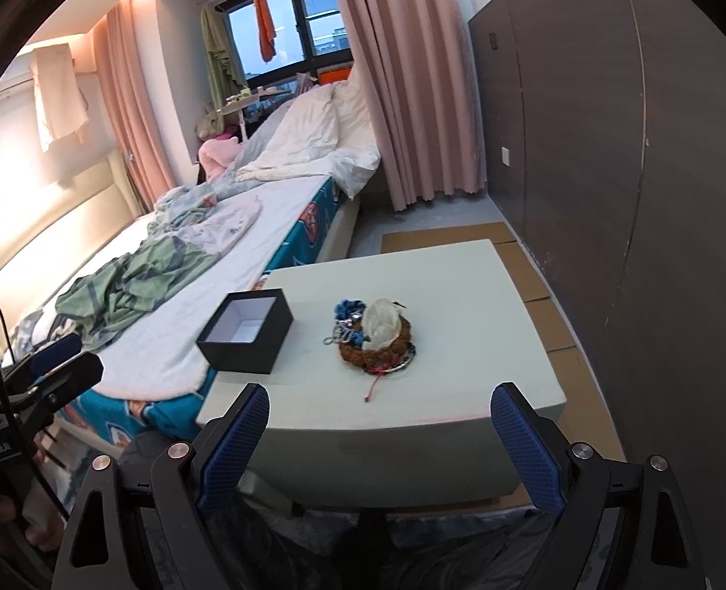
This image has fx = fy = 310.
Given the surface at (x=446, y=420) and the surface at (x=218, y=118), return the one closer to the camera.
the surface at (x=446, y=420)
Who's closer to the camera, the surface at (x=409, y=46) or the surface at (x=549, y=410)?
the surface at (x=549, y=410)
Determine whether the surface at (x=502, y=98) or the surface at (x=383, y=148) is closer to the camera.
the surface at (x=502, y=98)
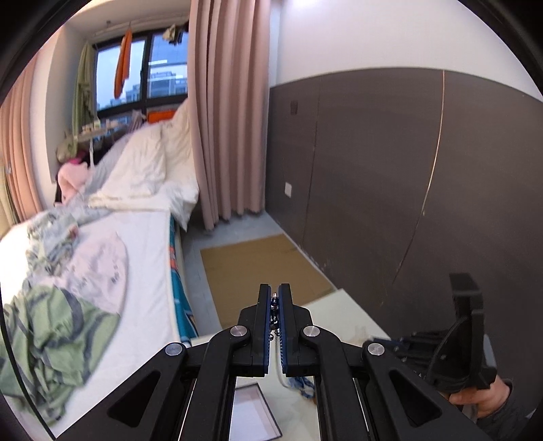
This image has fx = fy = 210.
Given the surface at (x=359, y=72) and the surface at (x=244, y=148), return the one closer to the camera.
the surface at (x=359, y=72)
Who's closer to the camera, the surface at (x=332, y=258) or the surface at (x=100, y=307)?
the surface at (x=100, y=307)
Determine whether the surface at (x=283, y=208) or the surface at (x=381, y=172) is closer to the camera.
the surface at (x=381, y=172)
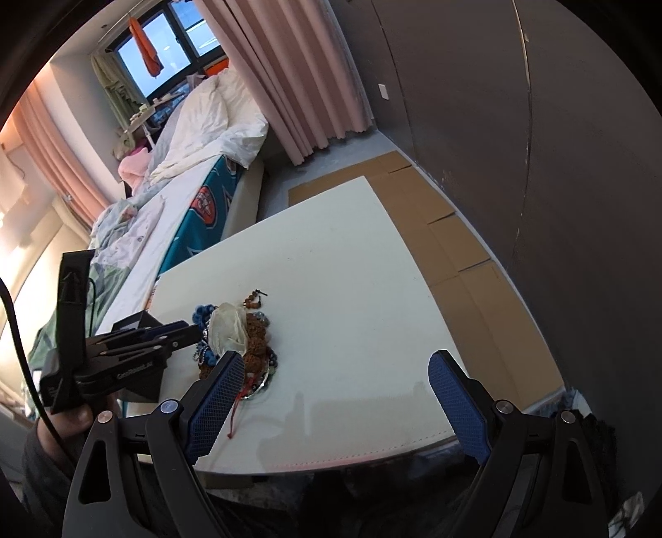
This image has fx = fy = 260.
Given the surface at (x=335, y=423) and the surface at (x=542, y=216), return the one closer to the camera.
the surface at (x=335, y=423)
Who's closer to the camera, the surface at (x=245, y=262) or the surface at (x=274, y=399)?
the surface at (x=274, y=399)
